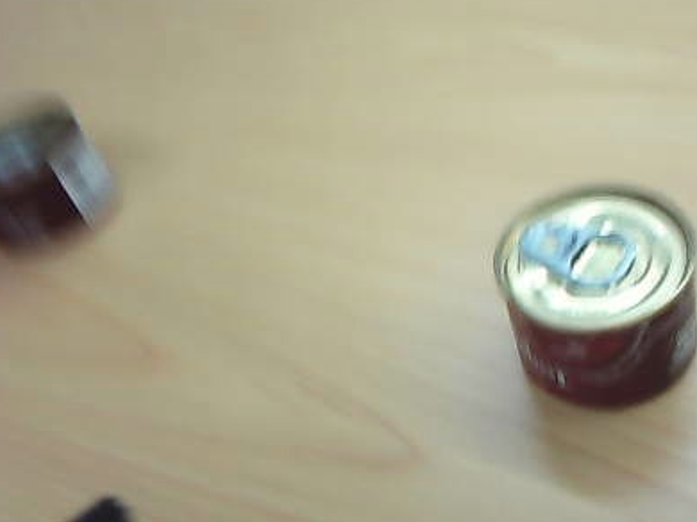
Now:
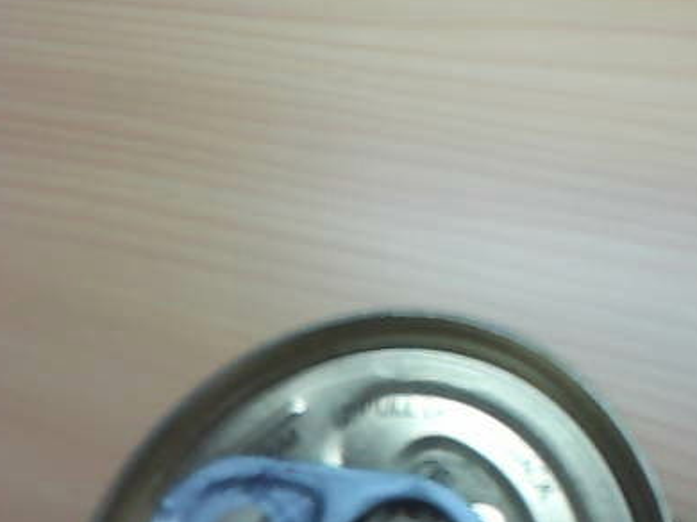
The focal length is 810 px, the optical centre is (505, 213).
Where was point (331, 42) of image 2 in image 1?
[514, 121]
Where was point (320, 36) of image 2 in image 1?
[509, 119]
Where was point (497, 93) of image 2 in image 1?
[597, 143]
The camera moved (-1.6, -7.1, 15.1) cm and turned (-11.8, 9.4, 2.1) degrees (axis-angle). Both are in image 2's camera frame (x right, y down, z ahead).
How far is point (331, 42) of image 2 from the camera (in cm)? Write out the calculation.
Match in image 1: (514, 121)
Lens distortion: small
With the camera's turn undone = (514, 121) rotated by (11.8, -9.4, -2.1) degrees = (370, -55)
Shift in y = -55 - 42 = -97 px
Pixels from centre = -55 - 213 = -268 px
Depth = (focal length * move down - pixels from centre * move ahead) / shift = (810 * (-7.1) - (-268) * 15.1) / (-97) = (-5751 - (-4046.8)) / (-97) = -1704.2 / (-97) = 17.6 cm
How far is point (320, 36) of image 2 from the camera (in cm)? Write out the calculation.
Match in image 1: (509, 119)
Lens distortion: small
With the camera's turn undone = (509, 119) rotated by (11.8, -9.4, -2.1) degrees = (365, -57)
Shift in y = -57 - 36 = -93 px
Pixels from centre = -57 - 213 = -270 px
Depth = (focal length * move down - pixels from centre * move ahead) / shift = (810 * (-7.1) - (-270) * 15.1) / (-93) = (-5751 - (-4077)) / (-93) = -1674 / (-93) = 18.0 cm
